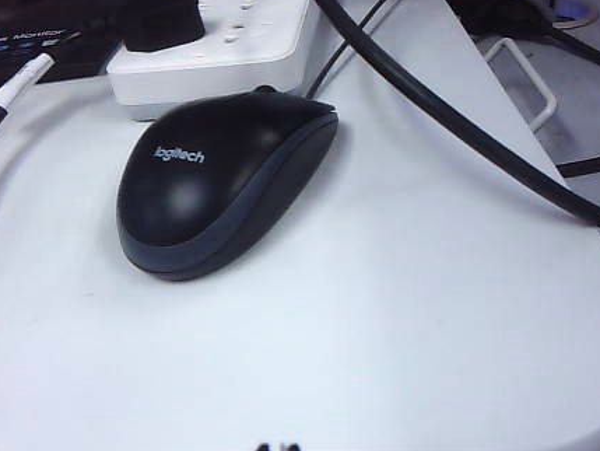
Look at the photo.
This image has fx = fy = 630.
Prompt: What distance separates the raised white shelf located at x=413, y=334 from the camera?
Response: 18.9 centimetres

Prompt: Between the point at x=534, y=268 and the white power strip located at x=216, y=39, which is at greater depth?
Response: The white power strip located at x=216, y=39

Prompt: Is the gap between the camera and the point at x=561, y=440 smaller than 20 centimetres?
Response: Yes

Prompt: Which is at less depth: the black mouse located at x=224, y=185 or the point at x=354, y=450?
Response: The point at x=354, y=450

Prompt: Judging from the image, how far is the white power strip located at x=216, y=39 from the raised white shelf located at x=413, y=334?
Response: 18.3 centimetres

Prompt: please estimate depth for the point at x=113, y=315
Response: 21.2 centimetres

